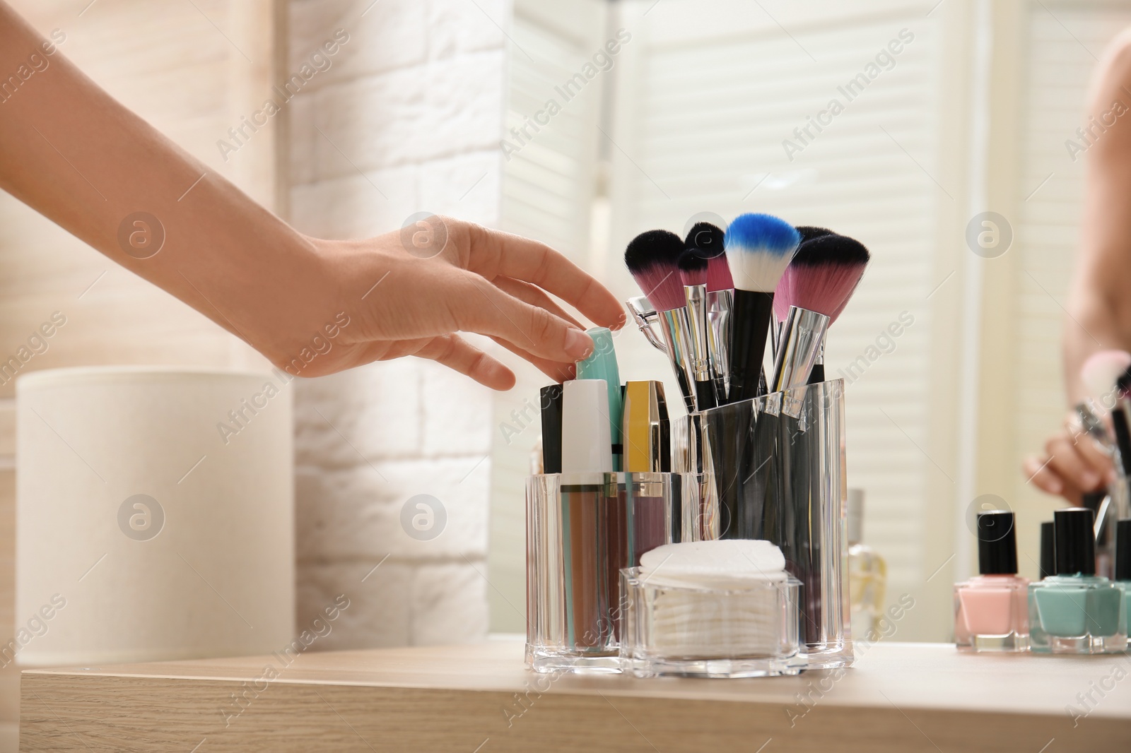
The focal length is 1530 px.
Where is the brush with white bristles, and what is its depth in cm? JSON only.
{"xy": [753, 293], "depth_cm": 64.7}
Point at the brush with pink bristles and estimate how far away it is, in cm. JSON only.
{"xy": [715, 299], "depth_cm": 65.7}
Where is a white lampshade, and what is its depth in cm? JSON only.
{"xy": [152, 516], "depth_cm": 85.3}
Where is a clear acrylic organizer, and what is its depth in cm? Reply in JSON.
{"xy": [782, 496], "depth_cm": 63.0}
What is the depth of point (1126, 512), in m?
0.805
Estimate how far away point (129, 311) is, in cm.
109.2
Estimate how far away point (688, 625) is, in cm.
58.6
